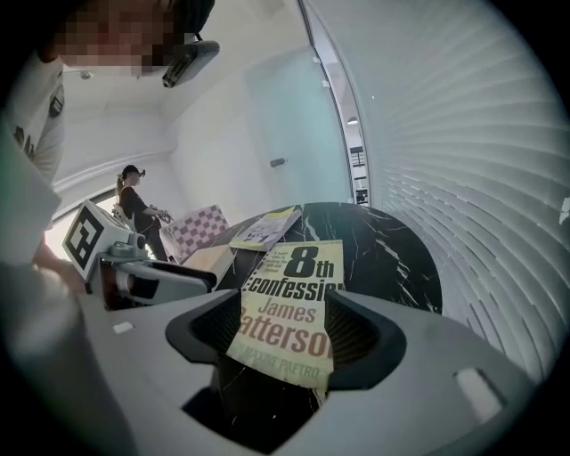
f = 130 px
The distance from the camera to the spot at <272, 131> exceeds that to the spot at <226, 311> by 4 ft.
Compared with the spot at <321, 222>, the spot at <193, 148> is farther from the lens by 4 ft.
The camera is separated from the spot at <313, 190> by 5 ft.
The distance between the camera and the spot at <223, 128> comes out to 5 ft.
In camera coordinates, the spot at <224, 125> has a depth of 5 ft.
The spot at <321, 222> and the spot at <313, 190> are 4 ft apart.
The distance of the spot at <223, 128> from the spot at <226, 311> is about 7 ft.
